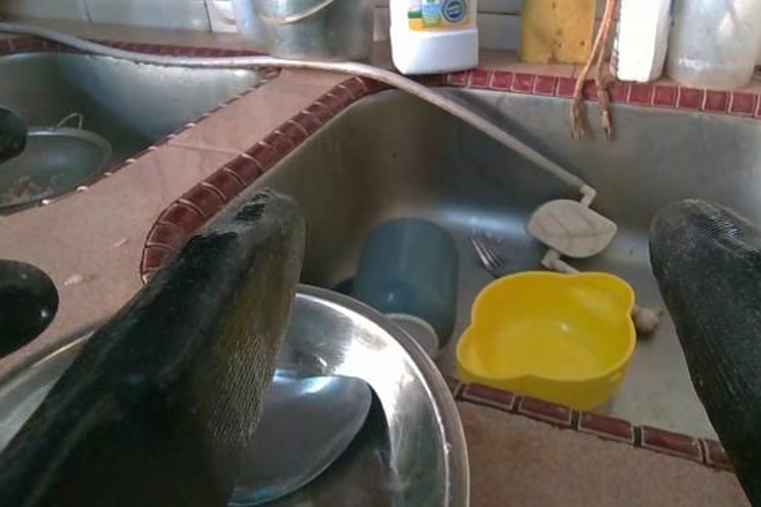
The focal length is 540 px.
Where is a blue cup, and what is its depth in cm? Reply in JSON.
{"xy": [406, 279], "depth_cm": 39.2}
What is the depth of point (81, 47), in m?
0.629
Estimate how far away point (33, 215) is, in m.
0.303
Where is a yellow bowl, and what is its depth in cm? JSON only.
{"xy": [549, 336], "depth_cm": 38.9}
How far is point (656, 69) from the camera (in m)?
0.461
